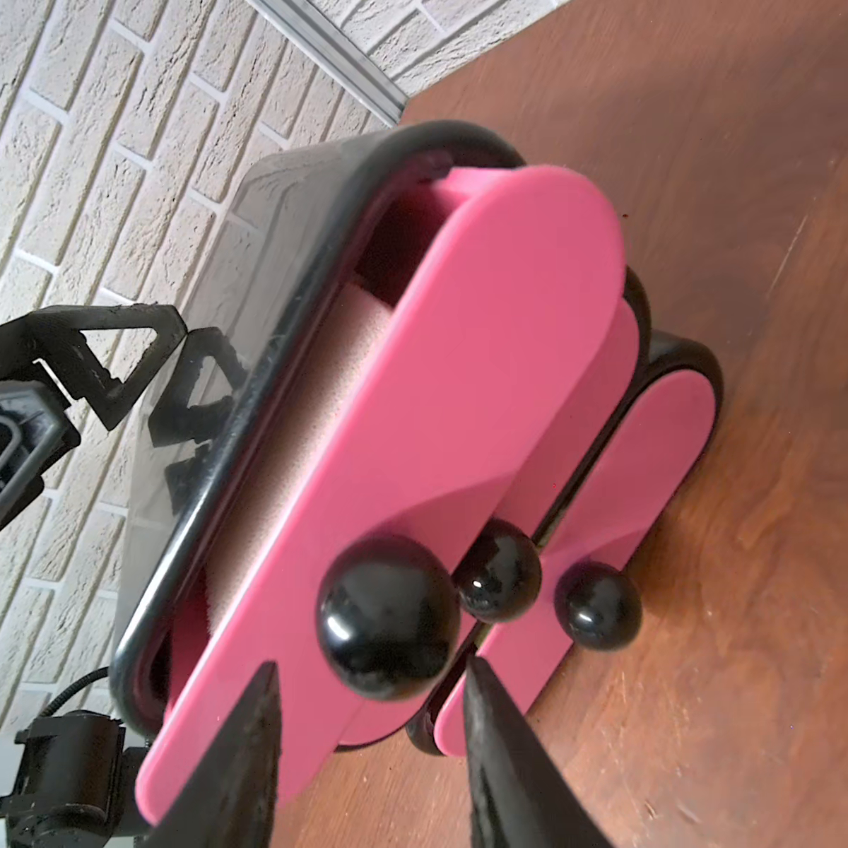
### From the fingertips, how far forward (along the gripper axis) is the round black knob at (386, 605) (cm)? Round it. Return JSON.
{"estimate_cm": 1}

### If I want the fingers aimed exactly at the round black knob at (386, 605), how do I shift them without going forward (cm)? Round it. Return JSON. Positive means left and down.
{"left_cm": 0, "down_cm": -1}

